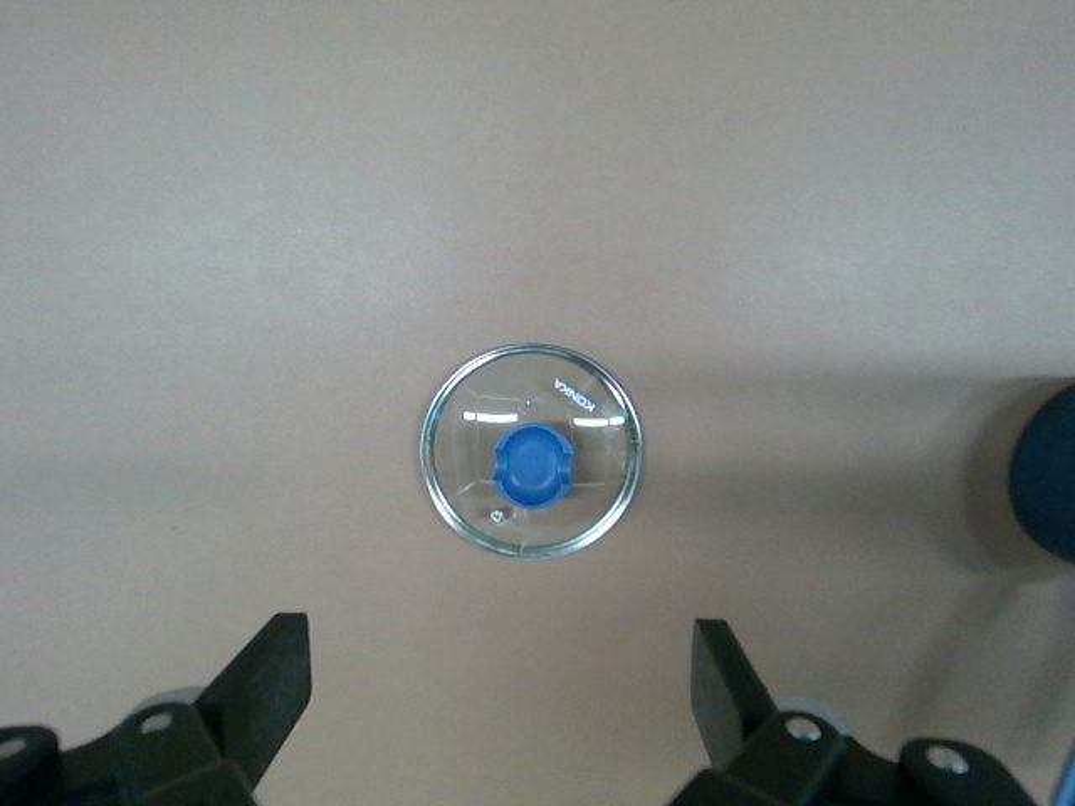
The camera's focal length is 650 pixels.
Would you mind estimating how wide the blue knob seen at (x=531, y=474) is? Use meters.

0.053

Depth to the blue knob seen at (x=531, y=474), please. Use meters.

0.459

